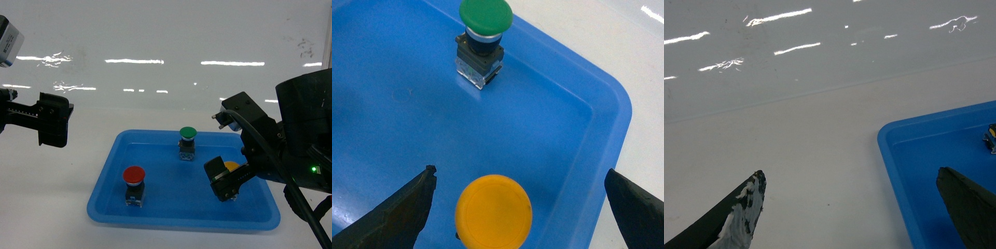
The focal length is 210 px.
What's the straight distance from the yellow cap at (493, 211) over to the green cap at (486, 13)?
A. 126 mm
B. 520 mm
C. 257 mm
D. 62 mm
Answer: A
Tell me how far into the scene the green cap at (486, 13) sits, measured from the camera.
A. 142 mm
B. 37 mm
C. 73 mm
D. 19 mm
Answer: A
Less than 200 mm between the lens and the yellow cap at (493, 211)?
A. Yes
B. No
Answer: A
